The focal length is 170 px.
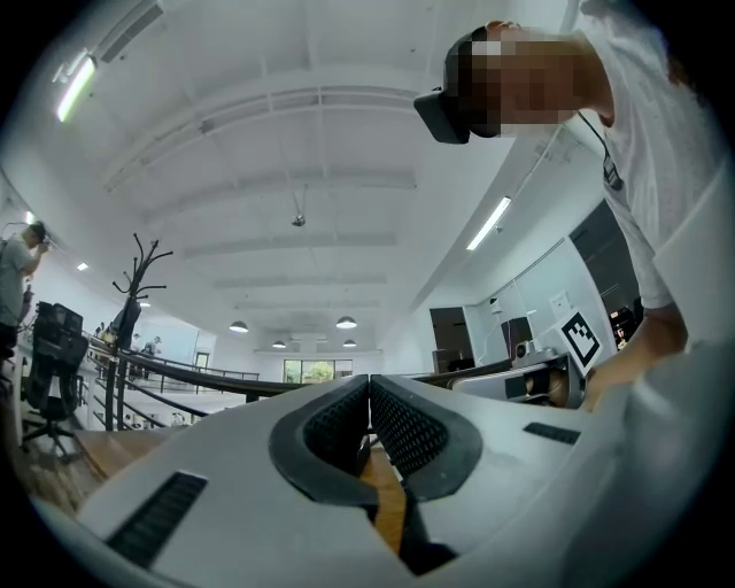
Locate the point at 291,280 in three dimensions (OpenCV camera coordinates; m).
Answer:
(-2.406, -0.379, 5.160)

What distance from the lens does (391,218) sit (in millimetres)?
3514

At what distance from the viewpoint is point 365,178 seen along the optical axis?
8.693 ft

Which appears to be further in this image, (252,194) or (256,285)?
(256,285)

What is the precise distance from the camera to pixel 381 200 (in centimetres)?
308.1

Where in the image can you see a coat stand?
[136, 281]

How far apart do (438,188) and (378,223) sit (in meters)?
1.697

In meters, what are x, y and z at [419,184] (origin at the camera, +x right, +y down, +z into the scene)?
(0.889, -1.869, 2.630)

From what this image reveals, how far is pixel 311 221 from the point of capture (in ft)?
11.139

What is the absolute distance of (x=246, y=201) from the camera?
8.756ft

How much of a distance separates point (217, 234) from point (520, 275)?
22.927 feet

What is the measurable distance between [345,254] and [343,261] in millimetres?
309

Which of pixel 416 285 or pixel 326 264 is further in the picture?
pixel 326 264

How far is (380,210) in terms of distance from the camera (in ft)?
10.869

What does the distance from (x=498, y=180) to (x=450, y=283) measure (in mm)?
3719

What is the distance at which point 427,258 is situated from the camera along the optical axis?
2642 mm

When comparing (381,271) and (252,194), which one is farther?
(381,271)

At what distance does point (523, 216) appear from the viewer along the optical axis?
258.6 cm
